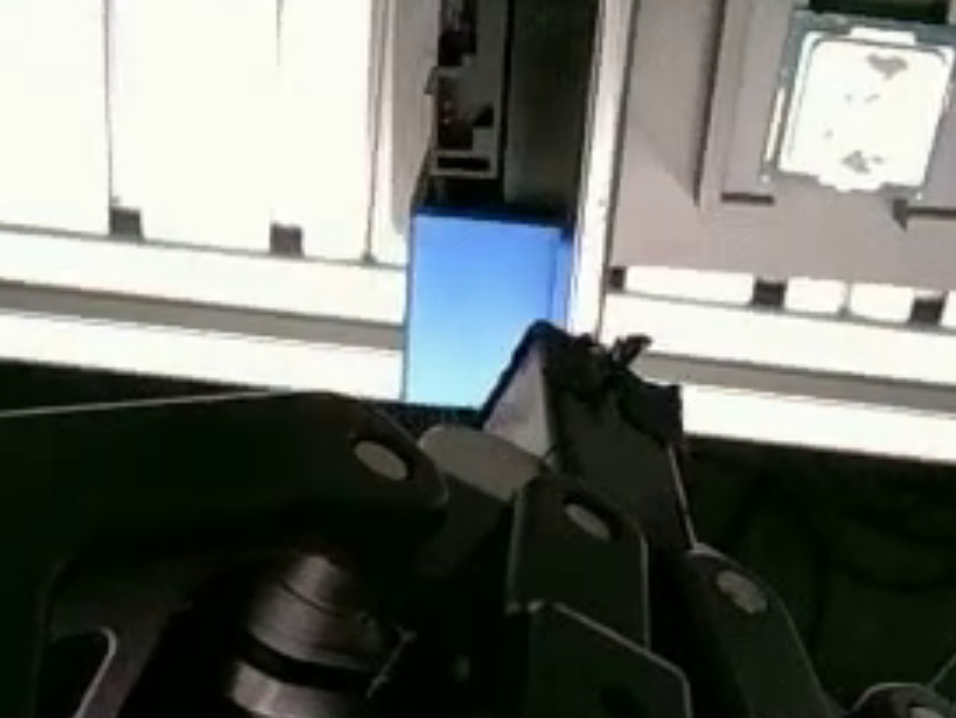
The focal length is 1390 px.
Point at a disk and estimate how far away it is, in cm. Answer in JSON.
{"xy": [481, 309], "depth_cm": 17.6}
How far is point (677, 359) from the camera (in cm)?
35.2
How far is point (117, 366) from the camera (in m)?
0.353
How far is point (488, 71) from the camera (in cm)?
16.6
